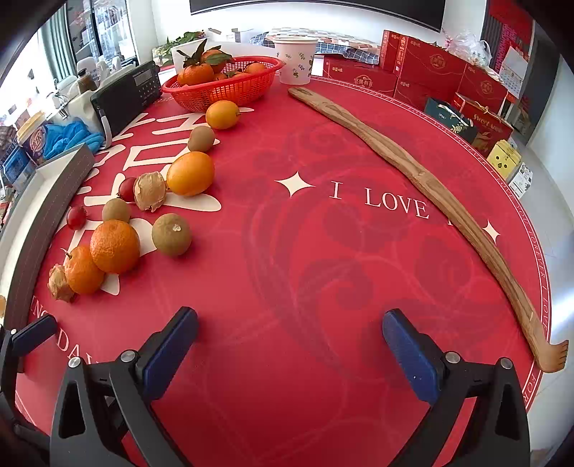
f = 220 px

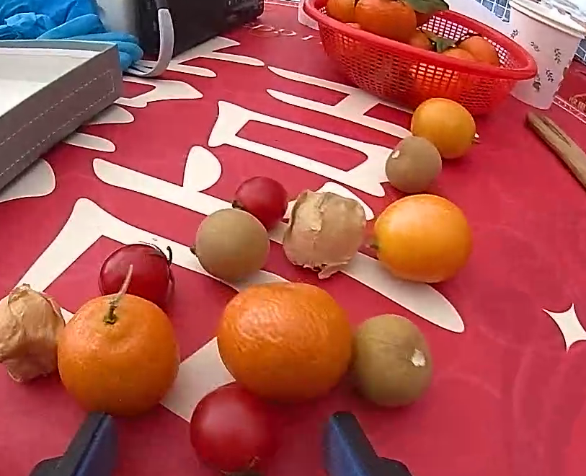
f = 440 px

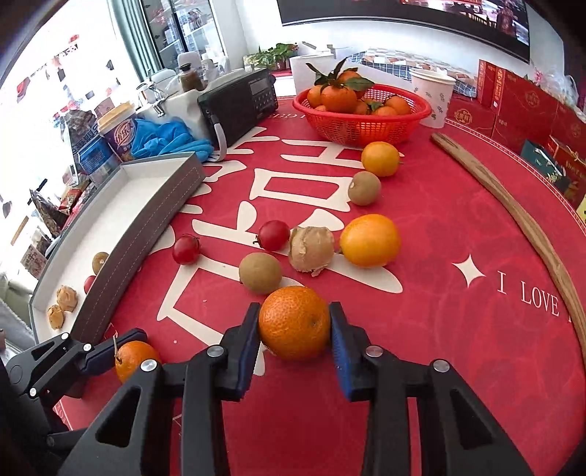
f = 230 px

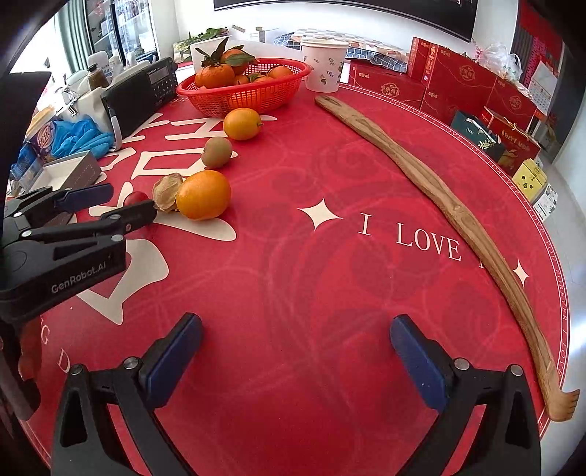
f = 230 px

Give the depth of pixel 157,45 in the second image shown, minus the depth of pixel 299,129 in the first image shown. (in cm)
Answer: 9.9
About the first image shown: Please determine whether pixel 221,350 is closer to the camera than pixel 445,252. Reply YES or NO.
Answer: YES.
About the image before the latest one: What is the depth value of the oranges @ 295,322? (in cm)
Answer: 9.5
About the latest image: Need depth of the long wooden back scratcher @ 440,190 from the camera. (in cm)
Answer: 15.6
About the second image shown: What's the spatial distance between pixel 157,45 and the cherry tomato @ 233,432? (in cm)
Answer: 29.7
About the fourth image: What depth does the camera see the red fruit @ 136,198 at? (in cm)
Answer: 14.0
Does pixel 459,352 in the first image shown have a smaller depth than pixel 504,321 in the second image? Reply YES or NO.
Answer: YES.
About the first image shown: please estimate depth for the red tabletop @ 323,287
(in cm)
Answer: 12.2
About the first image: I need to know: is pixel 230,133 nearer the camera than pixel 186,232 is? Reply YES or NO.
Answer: NO.
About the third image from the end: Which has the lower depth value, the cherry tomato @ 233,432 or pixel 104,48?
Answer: cherry tomato @ 233,432
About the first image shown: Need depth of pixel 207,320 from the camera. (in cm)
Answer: 11.2
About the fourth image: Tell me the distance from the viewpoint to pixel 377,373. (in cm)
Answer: 9.9
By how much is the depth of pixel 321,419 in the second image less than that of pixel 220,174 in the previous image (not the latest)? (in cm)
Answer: 12.1
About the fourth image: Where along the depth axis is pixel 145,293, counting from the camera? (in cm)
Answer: 12.0
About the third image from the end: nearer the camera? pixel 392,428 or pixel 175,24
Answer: pixel 392,428
